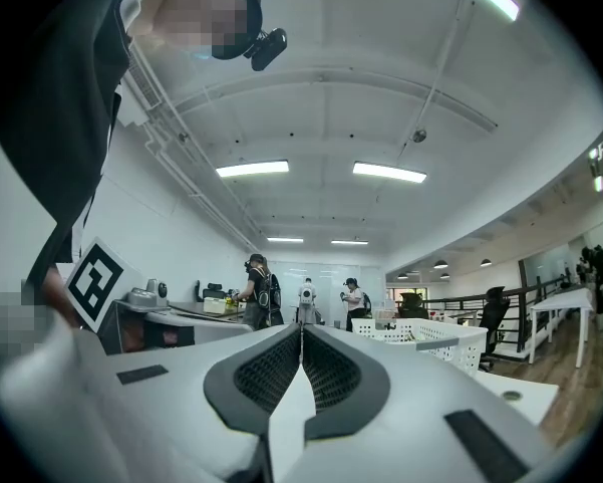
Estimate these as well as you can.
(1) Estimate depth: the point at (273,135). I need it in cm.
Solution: 247.4 centimeters
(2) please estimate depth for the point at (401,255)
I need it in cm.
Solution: 452.0 centimeters
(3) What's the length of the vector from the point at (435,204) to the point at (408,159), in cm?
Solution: 142.5 centimeters
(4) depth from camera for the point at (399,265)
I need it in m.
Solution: 4.621 meters
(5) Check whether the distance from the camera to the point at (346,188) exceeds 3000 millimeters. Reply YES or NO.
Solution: YES
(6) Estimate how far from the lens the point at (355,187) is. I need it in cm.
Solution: 365.4 centimeters
